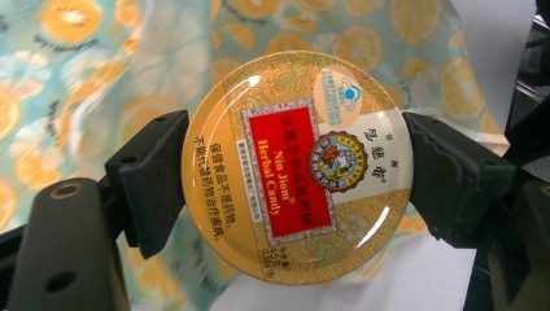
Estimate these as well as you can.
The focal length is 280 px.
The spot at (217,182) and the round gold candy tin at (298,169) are 22 mm apart.
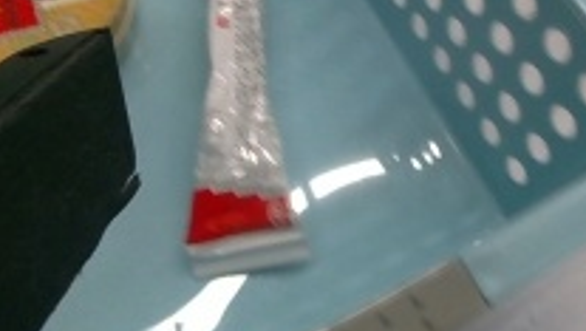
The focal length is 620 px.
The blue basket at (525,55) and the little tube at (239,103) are 86 mm apart.
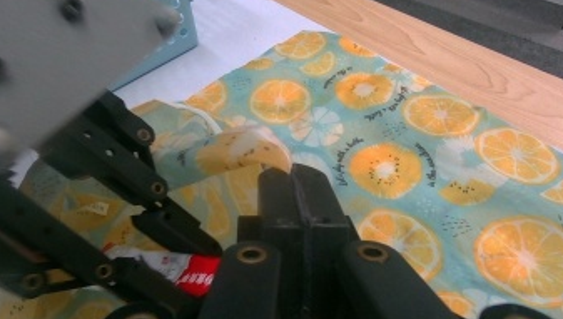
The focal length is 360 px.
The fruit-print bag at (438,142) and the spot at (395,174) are 38 mm apart.
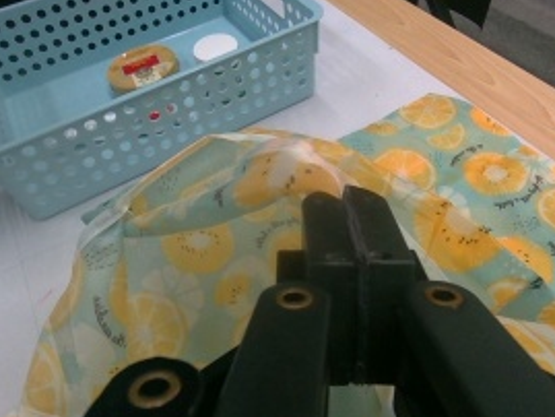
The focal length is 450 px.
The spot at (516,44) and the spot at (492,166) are 1387 mm apart.
